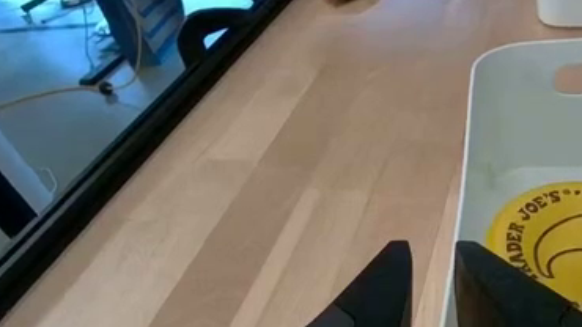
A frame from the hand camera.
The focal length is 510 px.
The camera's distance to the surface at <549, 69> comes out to 24.9 centimetres.
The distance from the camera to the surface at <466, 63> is 40.6 centimetres.
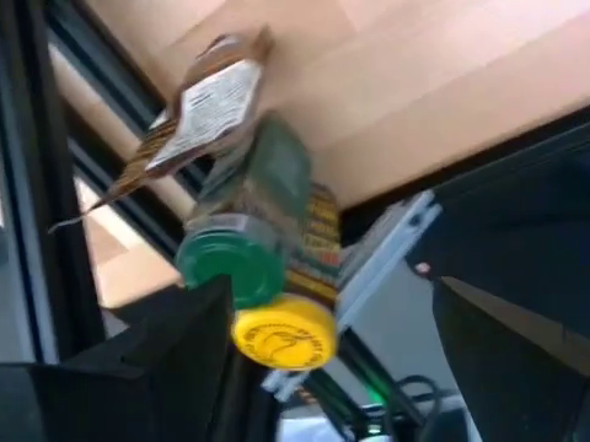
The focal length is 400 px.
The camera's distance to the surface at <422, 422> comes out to 39.2 centimetres.
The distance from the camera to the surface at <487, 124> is 22.5 centimetres.
